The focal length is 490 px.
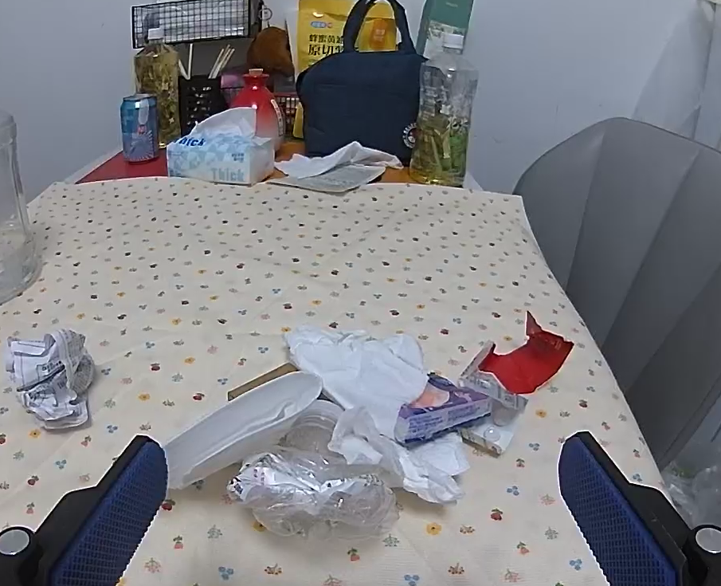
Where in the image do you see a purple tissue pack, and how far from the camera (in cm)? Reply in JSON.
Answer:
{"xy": [444, 417], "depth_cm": 26.1}

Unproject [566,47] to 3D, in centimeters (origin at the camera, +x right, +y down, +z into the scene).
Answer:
(49.1, -58.9, 99.5)

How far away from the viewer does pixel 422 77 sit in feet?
2.195

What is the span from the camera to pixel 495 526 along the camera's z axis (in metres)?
0.236

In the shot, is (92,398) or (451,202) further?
(451,202)

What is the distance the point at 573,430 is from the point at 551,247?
0.529 metres

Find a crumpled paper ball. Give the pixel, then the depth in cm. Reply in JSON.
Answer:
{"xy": [51, 375], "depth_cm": 26.1}

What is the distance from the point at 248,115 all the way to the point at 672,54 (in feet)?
3.525

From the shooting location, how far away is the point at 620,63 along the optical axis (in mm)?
1007

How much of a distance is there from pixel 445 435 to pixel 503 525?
6.2 cm

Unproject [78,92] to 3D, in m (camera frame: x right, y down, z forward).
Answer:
(-0.693, -0.498, 0.992)

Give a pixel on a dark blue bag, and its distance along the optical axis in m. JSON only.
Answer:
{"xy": [360, 106], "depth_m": 0.745}

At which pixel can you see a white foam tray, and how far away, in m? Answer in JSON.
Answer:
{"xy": [244, 429], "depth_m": 0.201}

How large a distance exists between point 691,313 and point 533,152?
69.0 cm

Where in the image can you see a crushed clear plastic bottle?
(316, 493)

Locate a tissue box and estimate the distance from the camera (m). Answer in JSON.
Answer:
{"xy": [221, 160], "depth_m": 0.636}

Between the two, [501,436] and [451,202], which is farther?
[451,202]

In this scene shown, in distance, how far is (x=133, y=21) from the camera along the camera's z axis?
0.818 meters

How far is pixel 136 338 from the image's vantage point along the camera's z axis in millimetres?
351

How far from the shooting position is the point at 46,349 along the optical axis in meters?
0.257

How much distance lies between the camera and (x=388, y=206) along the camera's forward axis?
2.058 ft

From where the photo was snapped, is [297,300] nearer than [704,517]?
Yes

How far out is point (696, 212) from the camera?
0.583 metres
